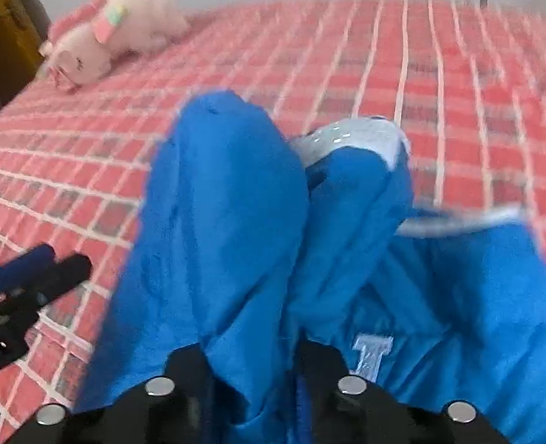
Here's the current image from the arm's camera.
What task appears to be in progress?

A gripper seems to be handling a piece of blue fabric.

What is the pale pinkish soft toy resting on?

The red and white checked cloth

Camera-to-point @ (231, 271) range?

0.100 m

the depth at the surface at (35, 132)?

0.526 m

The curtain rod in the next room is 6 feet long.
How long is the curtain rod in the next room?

6 feet

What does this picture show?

A close-up of bunched blue fabric by black gripper parts, with a red and white checked cloth and a pale pinkish plush toy behind it.

If you measured straight from the surface at (113, 124) to the point @ (231, 271) with a ruler, what would you get?

0.445 m

